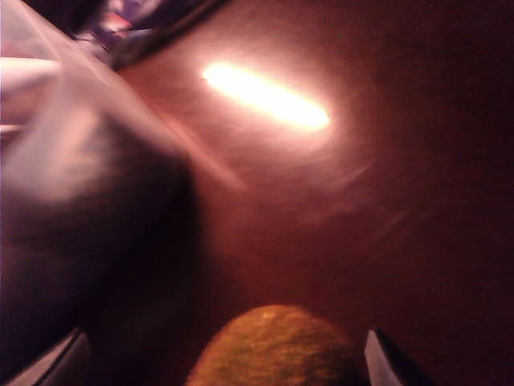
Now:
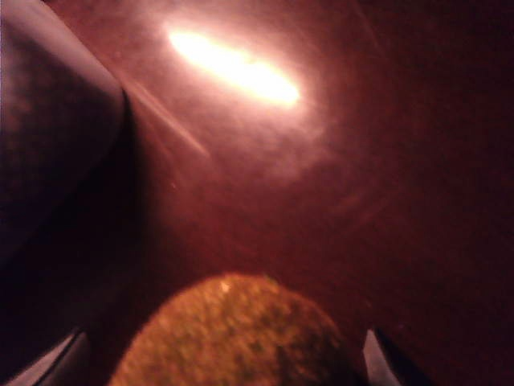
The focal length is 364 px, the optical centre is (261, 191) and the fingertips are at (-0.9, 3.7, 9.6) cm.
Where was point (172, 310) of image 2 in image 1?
[228, 332]
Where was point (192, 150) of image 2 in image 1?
[237, 196]
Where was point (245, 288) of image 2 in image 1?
[281, 315]
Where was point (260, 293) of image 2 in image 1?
[292, 319]
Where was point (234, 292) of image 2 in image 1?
[273, 318]
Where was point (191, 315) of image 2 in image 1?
[243, 335]
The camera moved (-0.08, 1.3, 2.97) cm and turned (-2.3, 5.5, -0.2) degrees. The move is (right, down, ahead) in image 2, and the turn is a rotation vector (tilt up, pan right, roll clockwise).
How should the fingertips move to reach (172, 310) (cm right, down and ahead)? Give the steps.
Same point in image 1: (228, 332)
Lens distortion: small
Without the rotation = (228, 332) rotated by (2.3, -5.5, 0.2) degrees = (193, 317)
Shift in x = 193 - 172 = 21 px
Pixels from centre = 193 - 261 = -68 px
Depth = (focal length * move right - pixels from centre * move ahead) / shift = (364 * (-0.08) - (-68) * 2.97) / 21 = (-29.12 - (-201.96)) / 21 = 172.84 / 21 = 8.2 cm
Right of the camera = (x - centre x) * depth / focal length = (172 - 261) * 8.2 / 364 = -2.0 cm
Down from the camera = (y - centre y) * depth / focal length = (310 - 191) * 8.2 / 364 = 2.7 cm
From the fingertips = (right, down, depth) - fingertips = (-2.0, 2.7, 8.2) - (-0.9, 3.7, 9.6) = (-1.1, -1.0, -1.4) cm
Is that point where the fingertips would close? maybe
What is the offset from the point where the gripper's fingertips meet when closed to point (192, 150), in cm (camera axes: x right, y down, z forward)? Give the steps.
Same point in image 1: (237, 196)
Lens distortion: small
Without the rotation = (237, 196) rotated by (2.3, -5.5, 0.2) degrees = (202, 181)
Shift in y = 181 - 150 = 31 px
Pixels from centre = 181 - 191 = -10 px
Depth = (focal length * move down - pixels from centre * move ahead) / shift = (364 * 1.3 - (-10) * 2.97) / 31 = (473.2 - (-29.7)) / 31 = 502.9 / 31 = 16.2 cm
Right of the camera = (x - centre x) * depth / focal length = (192 - 261) * 16.2 / 364 = -3.1 cm
Down from the camera = (y - centre y) * depth / focal length = (150 - 191) * 16.2 / 364 = -1.8 cm
From the fingertips = (right, down, depth) - fingertips = (-3.1, -1.8, 16.2) - (-0.9, 3.7, 9.6) = (-2.2, -5.5, 6.6) cm
Is that point where the fingertips would close? no
